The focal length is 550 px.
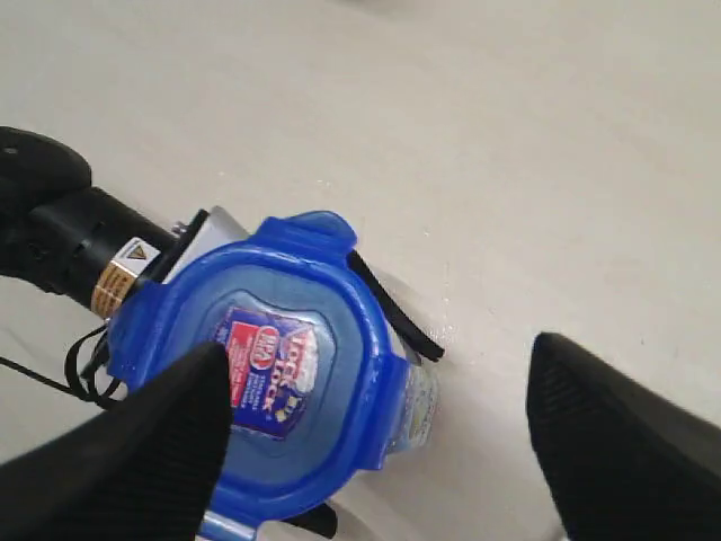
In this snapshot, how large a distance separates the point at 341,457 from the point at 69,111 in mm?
445

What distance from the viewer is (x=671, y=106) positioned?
13.69 inches

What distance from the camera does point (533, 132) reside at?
367mm

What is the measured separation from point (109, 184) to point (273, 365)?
0.337 m

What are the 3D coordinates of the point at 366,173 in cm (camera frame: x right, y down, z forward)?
(0.5, -5.5, 39.0)

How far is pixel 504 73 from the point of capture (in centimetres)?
38.5

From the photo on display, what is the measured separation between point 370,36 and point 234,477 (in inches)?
13.71

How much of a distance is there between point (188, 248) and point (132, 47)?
34.3cm

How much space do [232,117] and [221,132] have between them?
15mm

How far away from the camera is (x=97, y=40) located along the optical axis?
503 millimetres

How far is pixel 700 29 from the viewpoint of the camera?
0.357m

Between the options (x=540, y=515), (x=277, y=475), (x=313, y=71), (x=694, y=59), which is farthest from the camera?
(x=313, y=71)

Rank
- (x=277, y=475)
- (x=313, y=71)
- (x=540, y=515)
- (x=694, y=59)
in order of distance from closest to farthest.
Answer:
(x=277, y=475), (x=540, y=515), (x=694, y=59), (x=313, y=71)

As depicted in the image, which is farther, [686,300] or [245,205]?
[245,205]

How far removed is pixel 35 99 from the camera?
0.500 m

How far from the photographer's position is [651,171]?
1.114 feet

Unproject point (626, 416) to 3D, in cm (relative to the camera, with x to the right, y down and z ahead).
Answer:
(3.9, 2.4, 8.2)

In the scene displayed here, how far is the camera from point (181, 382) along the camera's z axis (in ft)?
0.310

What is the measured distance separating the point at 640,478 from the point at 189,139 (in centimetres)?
42.0

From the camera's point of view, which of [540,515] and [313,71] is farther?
[313,71]

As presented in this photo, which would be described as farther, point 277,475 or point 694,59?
point 694,59

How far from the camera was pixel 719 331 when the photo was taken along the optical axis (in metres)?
0.304

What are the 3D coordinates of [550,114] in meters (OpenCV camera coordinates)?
(0.126, -0.090, 0.368)
